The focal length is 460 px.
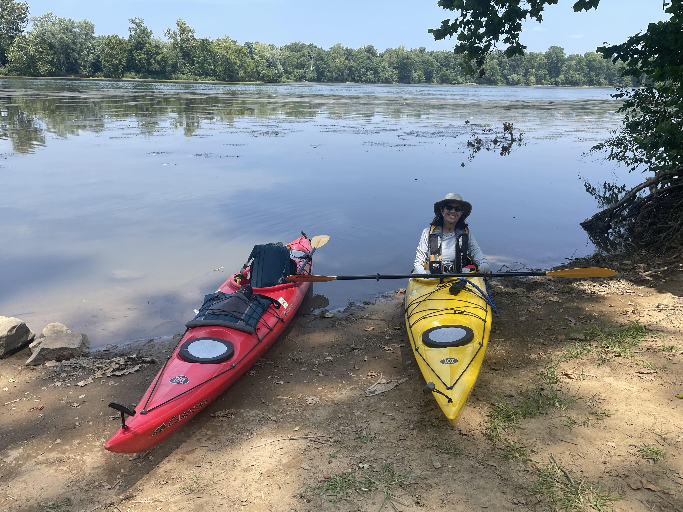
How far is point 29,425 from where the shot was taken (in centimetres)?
377

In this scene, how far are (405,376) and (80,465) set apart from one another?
107 inches

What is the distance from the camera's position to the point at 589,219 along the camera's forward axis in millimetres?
9258

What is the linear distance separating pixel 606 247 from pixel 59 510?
884 centimetres

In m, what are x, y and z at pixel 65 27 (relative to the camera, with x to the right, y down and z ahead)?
(-41.77, -34.69, 69.56)

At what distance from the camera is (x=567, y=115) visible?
29.6 m

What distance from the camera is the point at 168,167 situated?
13.0 metres

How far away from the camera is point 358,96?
49.1 m

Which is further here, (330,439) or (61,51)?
(61,51)

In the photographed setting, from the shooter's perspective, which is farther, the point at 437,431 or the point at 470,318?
the point at 470,318

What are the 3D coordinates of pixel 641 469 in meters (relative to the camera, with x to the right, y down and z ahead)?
(1.85, 1.32, 2.83)

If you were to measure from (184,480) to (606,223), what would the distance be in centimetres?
875

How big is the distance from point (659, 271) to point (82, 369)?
7.06 meters

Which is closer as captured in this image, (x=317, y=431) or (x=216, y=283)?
(x=317, y=431)

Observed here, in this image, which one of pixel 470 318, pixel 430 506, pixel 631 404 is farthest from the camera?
pixel 470 318

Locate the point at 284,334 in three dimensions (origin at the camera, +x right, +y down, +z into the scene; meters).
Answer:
(-0.69, 0.95, 5.52)

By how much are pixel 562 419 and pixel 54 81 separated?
243 ft

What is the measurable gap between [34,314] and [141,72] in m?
82.3

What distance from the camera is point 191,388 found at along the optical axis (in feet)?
12.3

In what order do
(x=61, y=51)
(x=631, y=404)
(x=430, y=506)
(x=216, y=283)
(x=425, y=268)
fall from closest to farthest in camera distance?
1. (x=430, y=506)
2. (x=631, y=404)
3. (x=425, y=268)
4. (x=216, y=283)
5. (x=61, y=51)

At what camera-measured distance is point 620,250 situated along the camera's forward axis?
26.5ft

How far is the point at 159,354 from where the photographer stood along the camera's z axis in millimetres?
5004

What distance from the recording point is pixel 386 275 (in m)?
5.09
